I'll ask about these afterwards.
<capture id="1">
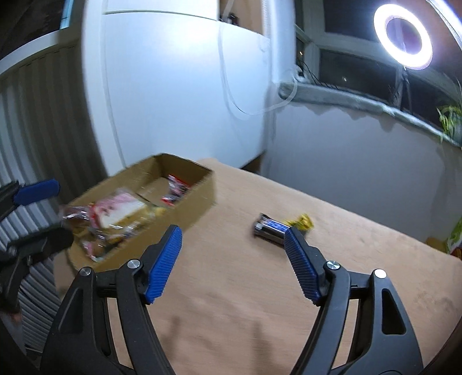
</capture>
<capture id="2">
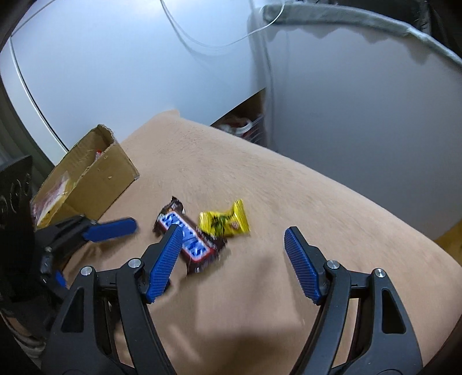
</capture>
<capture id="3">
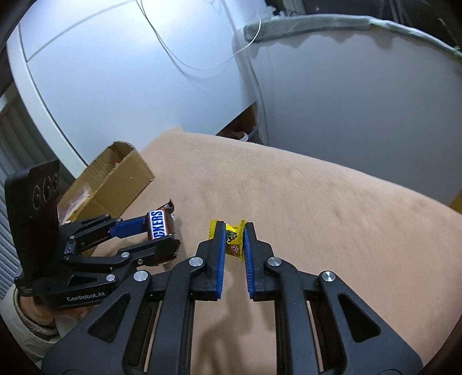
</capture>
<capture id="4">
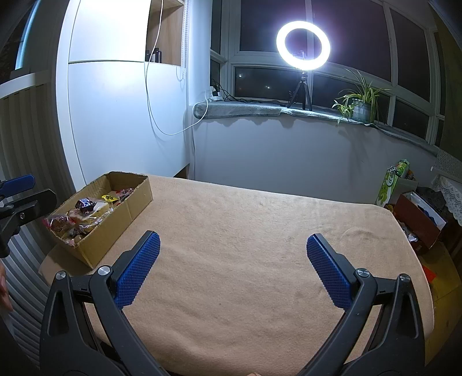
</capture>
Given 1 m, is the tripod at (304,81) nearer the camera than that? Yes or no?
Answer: Yes.
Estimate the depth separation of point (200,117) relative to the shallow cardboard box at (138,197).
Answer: 0.463 m.
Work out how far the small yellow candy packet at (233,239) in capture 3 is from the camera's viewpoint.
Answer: 0.123 m.
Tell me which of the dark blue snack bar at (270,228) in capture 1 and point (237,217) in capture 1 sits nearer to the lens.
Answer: The dark blue snack bar at (270,228) in capture 1.
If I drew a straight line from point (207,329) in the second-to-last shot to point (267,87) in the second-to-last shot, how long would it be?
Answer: 0.704 m.
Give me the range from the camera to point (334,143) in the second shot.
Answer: 0.533 m.
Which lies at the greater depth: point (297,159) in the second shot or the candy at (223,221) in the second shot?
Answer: Point (297,159) in the second shot.
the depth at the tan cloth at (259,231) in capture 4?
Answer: 0.339 m.
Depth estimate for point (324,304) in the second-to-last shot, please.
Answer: 0.055 m.
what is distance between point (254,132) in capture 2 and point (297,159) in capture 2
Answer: 0.225 m.
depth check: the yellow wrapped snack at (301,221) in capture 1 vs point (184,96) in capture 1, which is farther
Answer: Point (184,96) in capture 1.
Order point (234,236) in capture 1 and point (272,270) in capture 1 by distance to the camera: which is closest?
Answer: Point (272,270) in capture 1.
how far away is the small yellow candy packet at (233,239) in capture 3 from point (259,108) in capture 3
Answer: 0.684 m.
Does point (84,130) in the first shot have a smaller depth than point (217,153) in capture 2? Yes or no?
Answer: No.
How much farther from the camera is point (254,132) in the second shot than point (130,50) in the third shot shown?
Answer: 0.435 m.
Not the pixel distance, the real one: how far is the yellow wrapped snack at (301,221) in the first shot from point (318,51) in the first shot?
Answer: 1.394 m.
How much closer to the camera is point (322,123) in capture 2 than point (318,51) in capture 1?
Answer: 0.421 m.
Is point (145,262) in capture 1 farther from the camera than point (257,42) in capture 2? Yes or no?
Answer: No.
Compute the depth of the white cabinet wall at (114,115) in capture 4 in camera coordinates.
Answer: 0.420 m.
